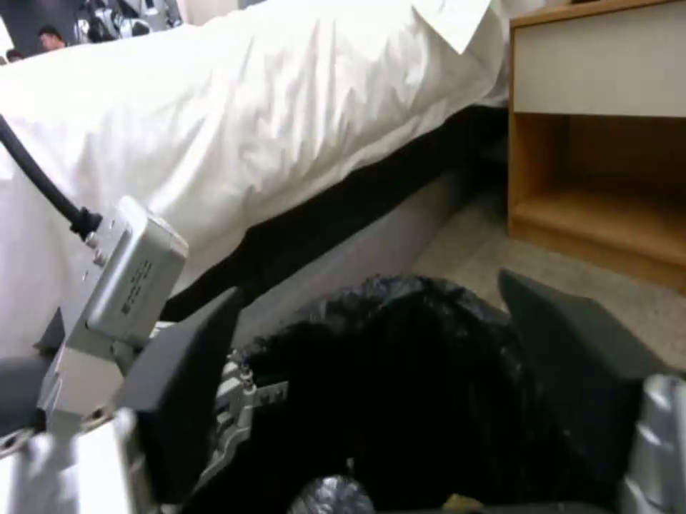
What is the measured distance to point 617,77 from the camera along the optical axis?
0.68m

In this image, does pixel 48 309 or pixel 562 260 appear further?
pixel 562 260

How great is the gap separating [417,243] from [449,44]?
0.42 m

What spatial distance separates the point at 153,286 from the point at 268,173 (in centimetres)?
39.6

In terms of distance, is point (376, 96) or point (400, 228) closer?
point (376, 96)

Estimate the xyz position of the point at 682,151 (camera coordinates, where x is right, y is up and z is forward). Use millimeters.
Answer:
(835, 186, 855)

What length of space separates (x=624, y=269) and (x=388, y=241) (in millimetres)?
534

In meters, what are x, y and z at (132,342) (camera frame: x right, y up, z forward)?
(-0.104, -0.033, 0.173)

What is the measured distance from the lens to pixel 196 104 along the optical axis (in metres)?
0.49

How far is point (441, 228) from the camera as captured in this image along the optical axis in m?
1.11

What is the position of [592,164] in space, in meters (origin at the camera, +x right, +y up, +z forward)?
(0.738, 0.196, 1.029)

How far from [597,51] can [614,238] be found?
31.3cm

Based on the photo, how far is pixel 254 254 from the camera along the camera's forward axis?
0.63 metres

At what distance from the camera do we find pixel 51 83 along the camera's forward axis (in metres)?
0.42

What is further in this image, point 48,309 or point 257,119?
point 257,119

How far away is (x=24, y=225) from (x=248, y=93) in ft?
0.99

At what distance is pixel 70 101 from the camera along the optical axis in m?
0.42

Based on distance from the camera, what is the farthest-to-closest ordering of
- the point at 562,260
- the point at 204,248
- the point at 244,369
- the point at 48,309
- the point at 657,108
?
the point at 562,260, the point at 657,108, the point at 204,248, the point at 48,309, the point at 244,369

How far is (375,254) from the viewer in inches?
32.78

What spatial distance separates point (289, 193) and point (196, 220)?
15.7cm

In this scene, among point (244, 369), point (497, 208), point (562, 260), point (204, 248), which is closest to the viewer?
point (244, 369)

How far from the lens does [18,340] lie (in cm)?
41.8

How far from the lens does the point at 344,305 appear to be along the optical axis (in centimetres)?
25.2
